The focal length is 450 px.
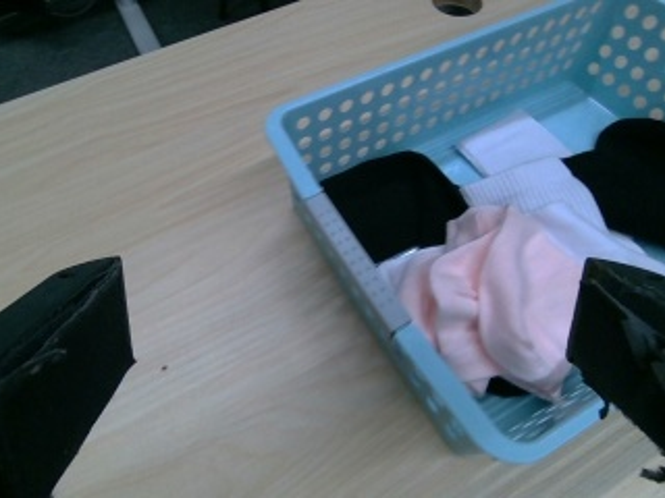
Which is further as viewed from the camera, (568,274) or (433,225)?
(433,225)

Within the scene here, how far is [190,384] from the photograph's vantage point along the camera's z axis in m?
0.26

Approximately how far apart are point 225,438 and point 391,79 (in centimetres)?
23.4

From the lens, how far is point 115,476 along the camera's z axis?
0.23m

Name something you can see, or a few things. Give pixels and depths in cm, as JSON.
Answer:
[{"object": "pink cloth", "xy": [501, 297], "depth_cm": 23.7}, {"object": "white cloth", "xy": [522, 181], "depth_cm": 29.9}, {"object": "black cloth", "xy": [393, 196], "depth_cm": 31.8}]

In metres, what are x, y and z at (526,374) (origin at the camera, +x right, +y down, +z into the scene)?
(0.096, 0.062, 0.227)

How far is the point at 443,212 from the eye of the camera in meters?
0.30

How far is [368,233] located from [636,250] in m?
0.17

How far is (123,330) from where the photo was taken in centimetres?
8.3

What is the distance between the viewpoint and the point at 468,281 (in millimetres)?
246

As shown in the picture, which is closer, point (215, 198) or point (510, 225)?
point (510, 225)

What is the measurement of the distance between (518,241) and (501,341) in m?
0.06

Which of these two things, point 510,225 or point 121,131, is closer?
point 510,225

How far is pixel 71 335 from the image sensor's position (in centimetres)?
6.7

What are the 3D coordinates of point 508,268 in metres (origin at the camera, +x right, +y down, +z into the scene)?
(0.094, 0.011, 0.249)

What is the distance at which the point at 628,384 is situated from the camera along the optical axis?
7.6cm

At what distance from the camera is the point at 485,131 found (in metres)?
0.35

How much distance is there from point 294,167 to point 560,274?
0.539ft
